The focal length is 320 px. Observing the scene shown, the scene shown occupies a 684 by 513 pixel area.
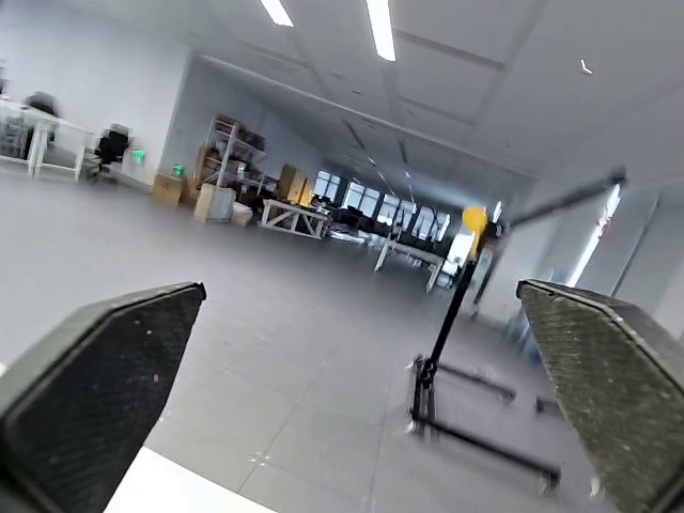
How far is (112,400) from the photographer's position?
0.063 metres

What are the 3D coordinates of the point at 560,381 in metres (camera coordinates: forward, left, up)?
(0.081, -0.051, -0.027)

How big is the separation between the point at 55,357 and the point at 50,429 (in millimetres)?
11

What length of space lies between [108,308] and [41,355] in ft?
0.044

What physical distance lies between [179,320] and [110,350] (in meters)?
0.025

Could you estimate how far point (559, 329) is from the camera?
8.0 centimetres

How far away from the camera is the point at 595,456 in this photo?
6.8 centimetres

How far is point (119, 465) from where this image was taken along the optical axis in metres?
0.065

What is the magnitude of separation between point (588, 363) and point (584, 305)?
1.3cm

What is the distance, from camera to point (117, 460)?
0.065 metres

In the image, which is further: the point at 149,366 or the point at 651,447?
the point at 149,366

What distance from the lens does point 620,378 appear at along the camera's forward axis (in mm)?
62

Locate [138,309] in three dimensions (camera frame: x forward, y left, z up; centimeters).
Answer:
(7.0, 4.6, -0.8)

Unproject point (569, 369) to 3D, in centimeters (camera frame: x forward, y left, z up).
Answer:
(7.7, -5.1, -2.3)

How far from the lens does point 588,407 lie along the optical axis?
2.77 inches

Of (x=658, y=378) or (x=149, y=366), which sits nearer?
(x=658, y=378)

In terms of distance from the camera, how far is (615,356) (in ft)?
0.207

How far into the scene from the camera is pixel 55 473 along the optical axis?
0.163ft

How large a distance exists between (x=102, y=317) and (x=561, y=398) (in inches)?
4.07

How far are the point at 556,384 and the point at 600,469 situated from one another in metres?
0.021
